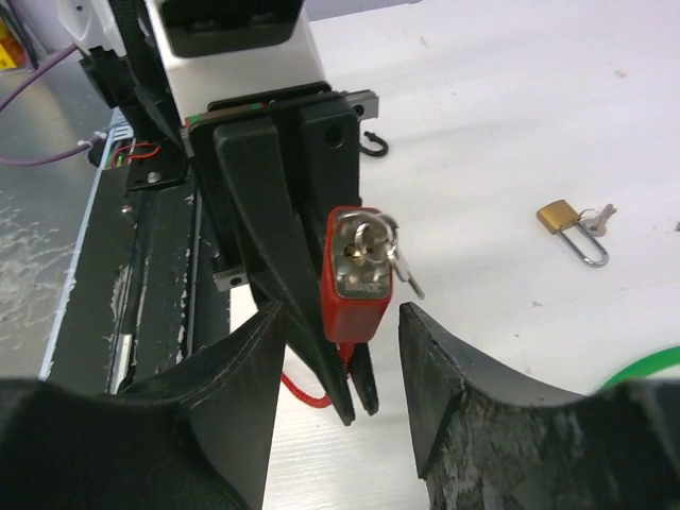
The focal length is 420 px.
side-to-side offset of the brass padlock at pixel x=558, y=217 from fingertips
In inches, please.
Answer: 7.9in to the right.
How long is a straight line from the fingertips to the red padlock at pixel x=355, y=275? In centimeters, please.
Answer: About 3.3cm.
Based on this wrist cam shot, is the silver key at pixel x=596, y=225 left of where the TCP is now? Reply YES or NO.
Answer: NO.
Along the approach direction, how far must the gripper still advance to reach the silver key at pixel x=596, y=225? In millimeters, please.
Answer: About 191mm.
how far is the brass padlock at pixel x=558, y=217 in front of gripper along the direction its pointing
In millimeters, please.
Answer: About 198mm.
